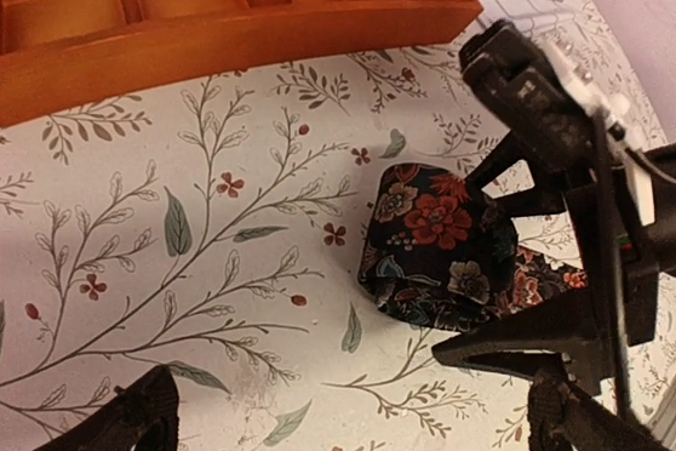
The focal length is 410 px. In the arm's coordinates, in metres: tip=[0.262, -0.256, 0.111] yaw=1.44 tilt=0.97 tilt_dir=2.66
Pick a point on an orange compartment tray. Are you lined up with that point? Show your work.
Orange compartment tray: pixel (85, 18)
Where the gripper would land if lowered vertically: (255, 378)
Offset right in the image ≈ -0.131 m
Offset up in the image ≈ 0.181 m
Image right, in the arm's axes = (cos(yaw), sin(yaw)) = (cos(1.44), sin(1.44)) = (0.130, 0.991)
Image up, in the arm's axes = (-sin(yaw), cos(yaw)) = (-0.991, 0.130)
Move = offset right × image right + offset up × image up = -0.131 × (0.130, 0.991) + 0.181 × (-0.991, 0.130) = (-0.196, -0.106) m
Target = tip + move = (0.262, -0.256) + (-0.196, -0.106) = (0.066, -0.362) m
Distance to move = √((-0.196)² + (-0.106)²) = 0.223 m
Lined up (within 0.02 m)? 0.223 ≥ 0.02, so no
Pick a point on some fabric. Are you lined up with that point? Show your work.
Fabric: pixel (446, 264)
Where the gripper would land if lowered vertically: (255, 378)
Offset right in the image ≈ 0.069 m
Offset up in the image ≈ 0.051 m
Image right, in the arm's axes = (cos(yaw), sin(yaw)) = (cos(1.44), sin(1.44)) = (0.130, 0.991)
Image up, in the arm's axes = (-sin(yaw), cos(yaw)) = (-0.991, 0.130)
Move = offset right × image right + offset up × image up = 0.069 × (0.130, 0.991) + 0.051 × (-0.991, 0.130) = (-0.042, 0.075) m
Target = tip + move = (0.262, -0.256) + (-0.042, 0.075) = (0.220, -0.181) m
Distance to move = √((-0.042)² + 0.075²) = 0.086 m
Lined up (within 0.02 m)? 0.086 ≥ 0.02, so no
